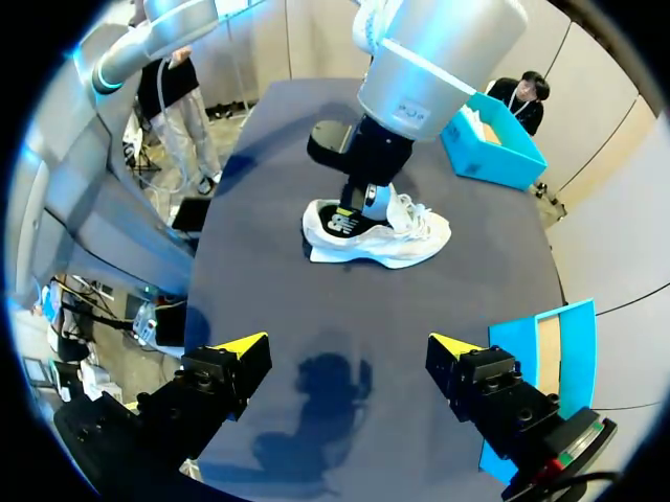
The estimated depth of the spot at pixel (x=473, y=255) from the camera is 45.0 cm.
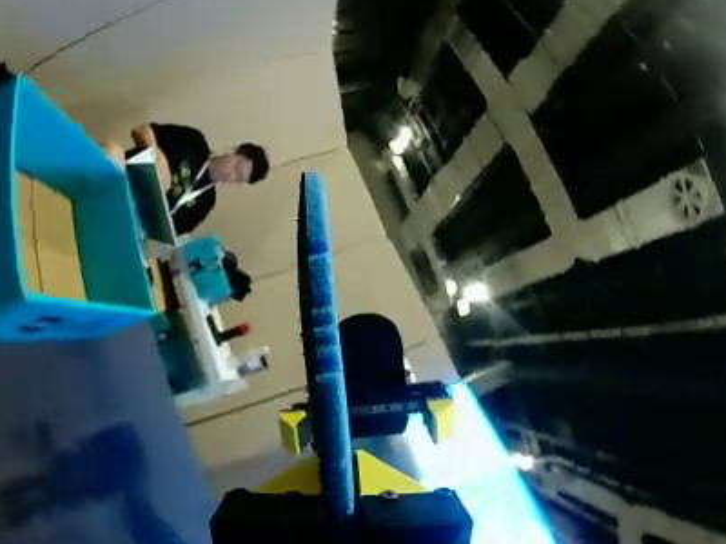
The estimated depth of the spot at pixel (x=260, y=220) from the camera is 255.0 cm.
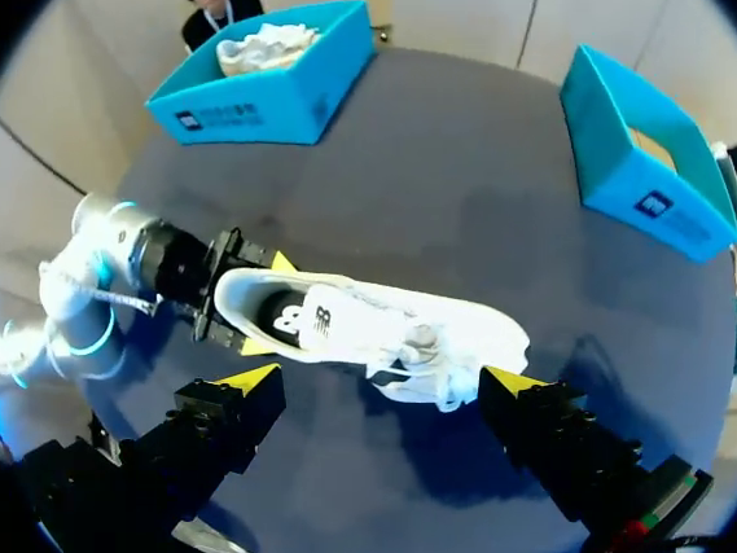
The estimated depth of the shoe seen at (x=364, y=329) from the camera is 20.4 cm.
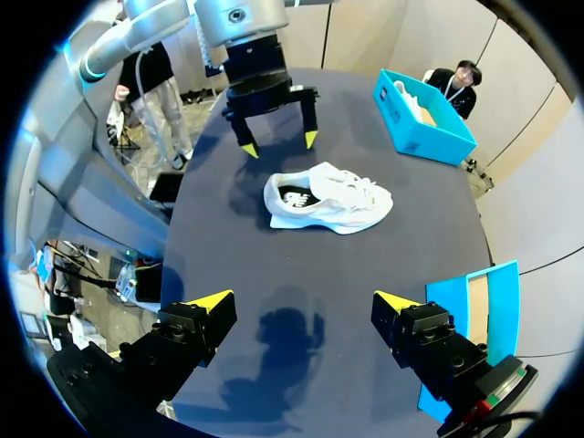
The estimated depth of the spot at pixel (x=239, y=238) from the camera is 41.1 cm.
